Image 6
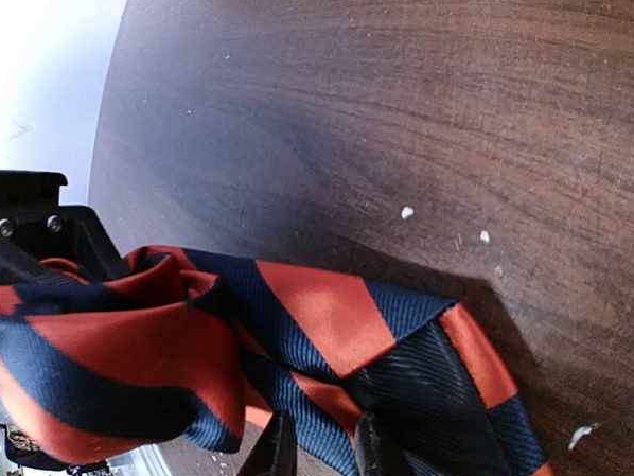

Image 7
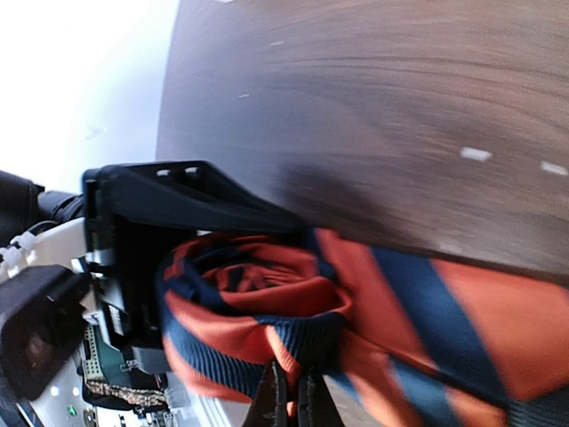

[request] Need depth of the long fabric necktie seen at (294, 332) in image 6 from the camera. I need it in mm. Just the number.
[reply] 93
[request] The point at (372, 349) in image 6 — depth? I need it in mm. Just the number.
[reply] 83
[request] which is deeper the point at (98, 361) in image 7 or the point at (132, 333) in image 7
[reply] point at (98, 361) in image 7
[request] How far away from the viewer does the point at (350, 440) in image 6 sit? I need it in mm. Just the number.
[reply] 88
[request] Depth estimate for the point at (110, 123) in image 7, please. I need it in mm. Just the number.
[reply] 583
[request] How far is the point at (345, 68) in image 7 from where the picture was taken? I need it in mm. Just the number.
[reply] 108
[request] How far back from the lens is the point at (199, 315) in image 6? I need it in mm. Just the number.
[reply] 84
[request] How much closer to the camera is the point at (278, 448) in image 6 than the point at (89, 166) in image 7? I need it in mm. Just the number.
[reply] 519
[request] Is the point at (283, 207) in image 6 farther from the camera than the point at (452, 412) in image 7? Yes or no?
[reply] yes
